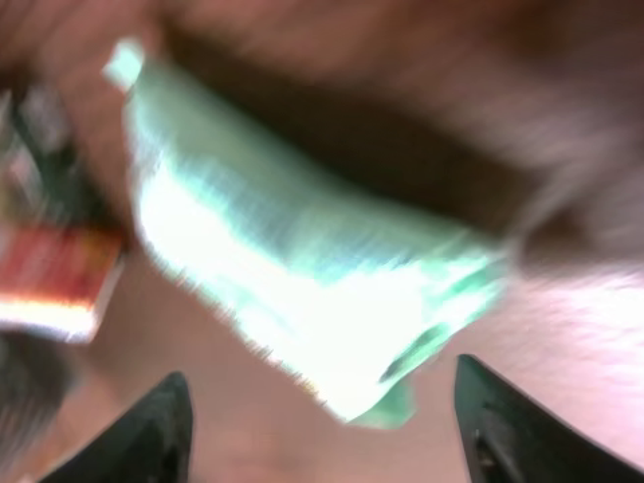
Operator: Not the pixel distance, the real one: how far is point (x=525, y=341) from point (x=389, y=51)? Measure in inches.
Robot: Around 3.2 in.
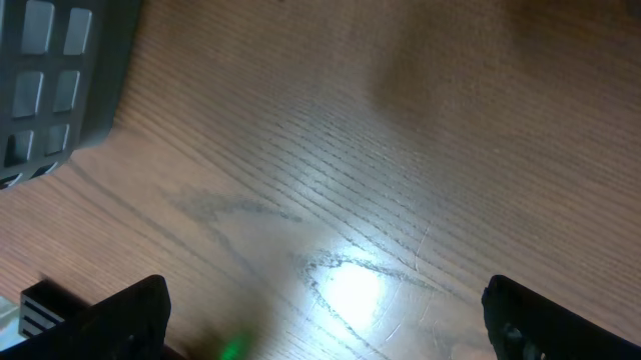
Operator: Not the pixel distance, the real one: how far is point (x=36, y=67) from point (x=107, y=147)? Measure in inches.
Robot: Around 3.9 in.
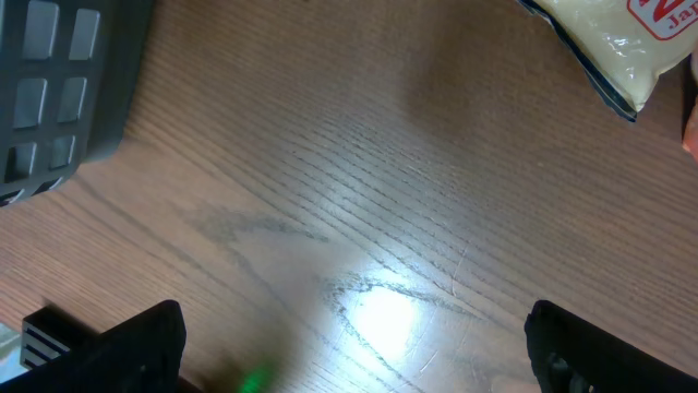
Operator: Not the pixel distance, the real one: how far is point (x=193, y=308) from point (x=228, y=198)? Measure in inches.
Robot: Around 4.1 in.
